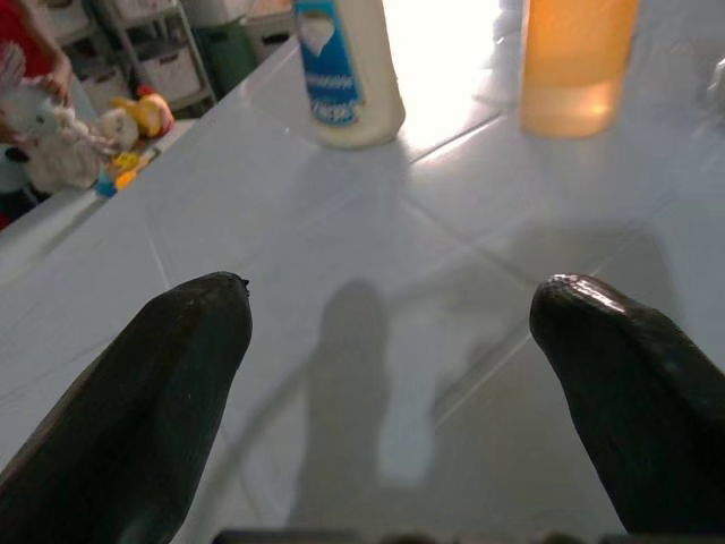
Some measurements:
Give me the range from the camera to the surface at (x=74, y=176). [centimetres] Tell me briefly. About 102.0 centimetres.
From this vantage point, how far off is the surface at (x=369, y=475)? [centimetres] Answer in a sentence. I'd estimate 12.7 centimetres.
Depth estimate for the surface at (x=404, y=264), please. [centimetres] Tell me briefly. Looks like 19.3 centimetres.
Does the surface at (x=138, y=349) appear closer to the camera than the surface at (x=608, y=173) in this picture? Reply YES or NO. YES
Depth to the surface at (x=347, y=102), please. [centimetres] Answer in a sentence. The camera is 25.5 centimetres from the surface at (x=347, y=102).
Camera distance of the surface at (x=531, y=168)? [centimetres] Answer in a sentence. The camera is 23.8 centimetres from the surface at (x=531, y=168).
